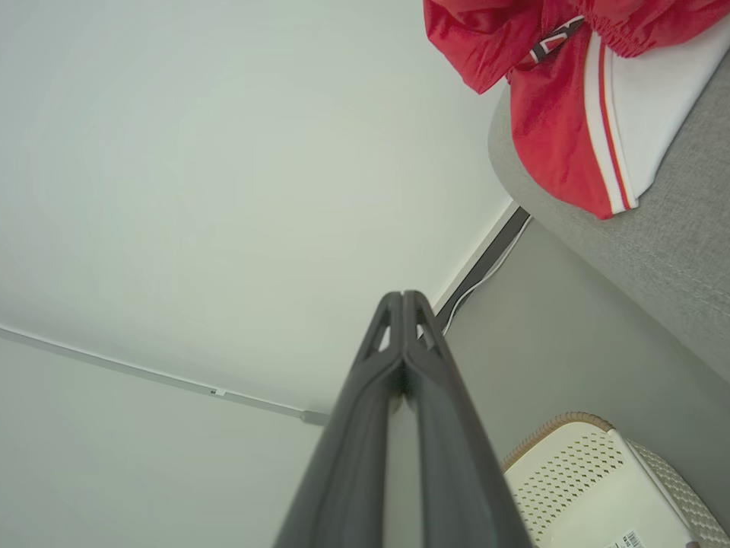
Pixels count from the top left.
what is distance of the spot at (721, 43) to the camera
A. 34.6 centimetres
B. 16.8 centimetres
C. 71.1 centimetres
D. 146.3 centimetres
B.

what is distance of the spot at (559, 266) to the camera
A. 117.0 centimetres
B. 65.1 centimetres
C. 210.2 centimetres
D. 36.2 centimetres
B.

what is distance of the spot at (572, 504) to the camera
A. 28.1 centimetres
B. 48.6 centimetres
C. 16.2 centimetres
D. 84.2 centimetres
B.

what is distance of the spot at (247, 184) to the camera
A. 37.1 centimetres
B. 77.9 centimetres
B.

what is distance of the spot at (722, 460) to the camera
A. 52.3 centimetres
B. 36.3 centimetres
B.

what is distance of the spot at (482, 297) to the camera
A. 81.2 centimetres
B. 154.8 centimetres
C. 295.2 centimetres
A.

